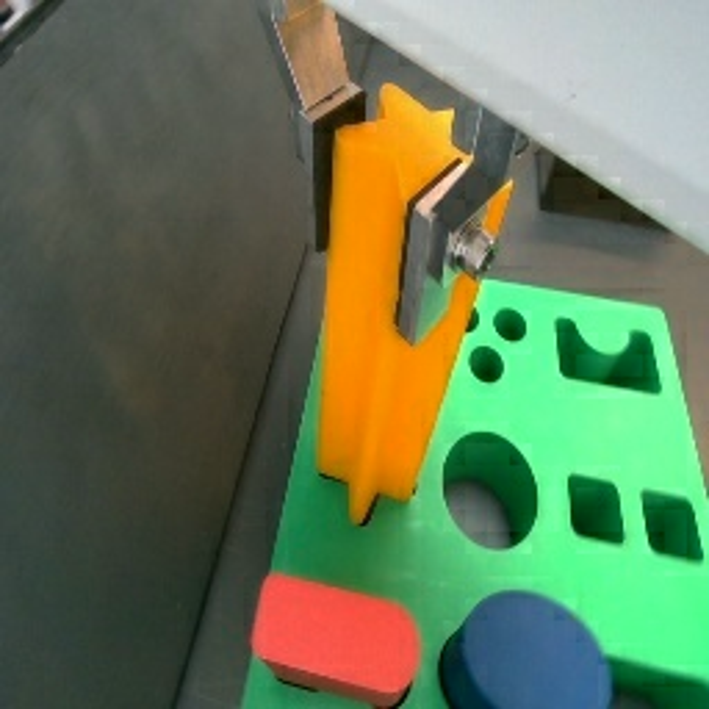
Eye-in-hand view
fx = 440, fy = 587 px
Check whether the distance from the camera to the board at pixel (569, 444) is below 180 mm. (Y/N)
N
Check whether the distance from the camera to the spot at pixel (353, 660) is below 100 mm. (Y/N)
N
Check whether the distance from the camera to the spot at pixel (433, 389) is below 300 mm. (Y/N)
Y
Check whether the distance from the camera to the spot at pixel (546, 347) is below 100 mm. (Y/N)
N
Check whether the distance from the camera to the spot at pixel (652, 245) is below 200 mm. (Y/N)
N
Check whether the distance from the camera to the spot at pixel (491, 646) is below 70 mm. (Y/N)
N
